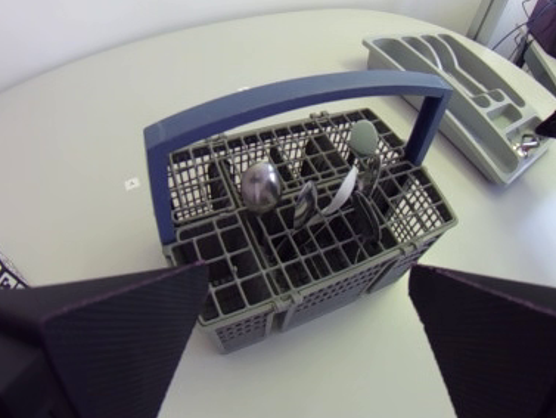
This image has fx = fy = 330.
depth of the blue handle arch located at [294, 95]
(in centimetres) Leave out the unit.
17.0
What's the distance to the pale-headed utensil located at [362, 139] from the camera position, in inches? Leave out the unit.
11.0
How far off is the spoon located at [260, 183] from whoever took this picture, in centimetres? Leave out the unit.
21.7
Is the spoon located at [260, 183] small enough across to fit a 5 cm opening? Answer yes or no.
yes
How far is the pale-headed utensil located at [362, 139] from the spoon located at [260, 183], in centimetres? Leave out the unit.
10.6
